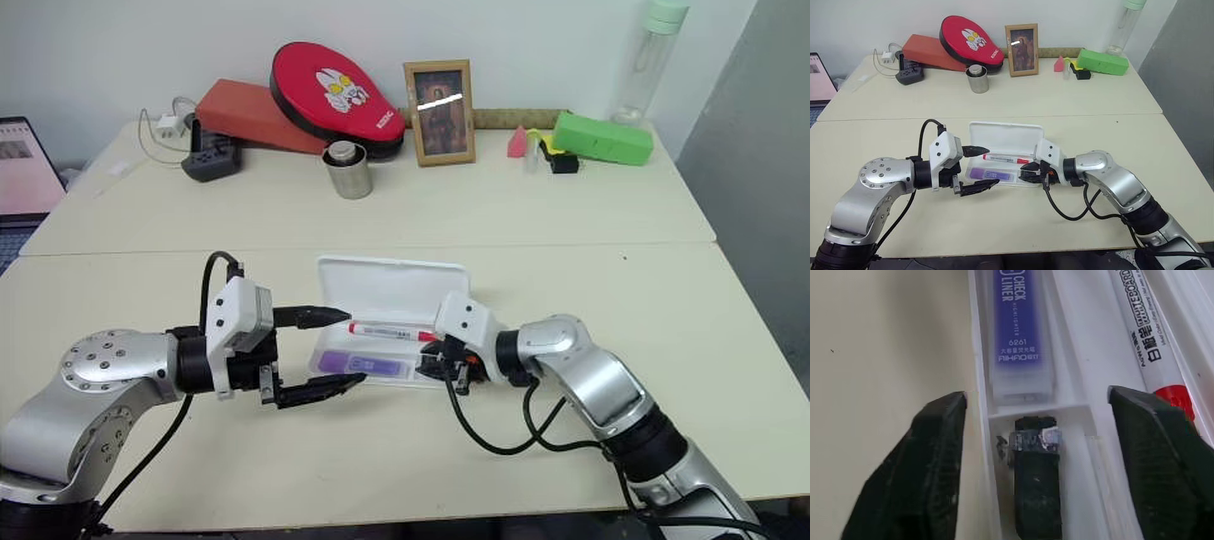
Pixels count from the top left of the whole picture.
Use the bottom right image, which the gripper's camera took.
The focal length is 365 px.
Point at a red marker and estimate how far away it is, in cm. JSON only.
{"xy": [1142, 333], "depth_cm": 14.7}
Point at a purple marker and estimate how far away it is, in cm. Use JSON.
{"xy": [1016, 323], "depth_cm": 14.8}
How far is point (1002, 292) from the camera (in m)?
0.16
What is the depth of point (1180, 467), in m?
0.07
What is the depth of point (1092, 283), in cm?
17.6
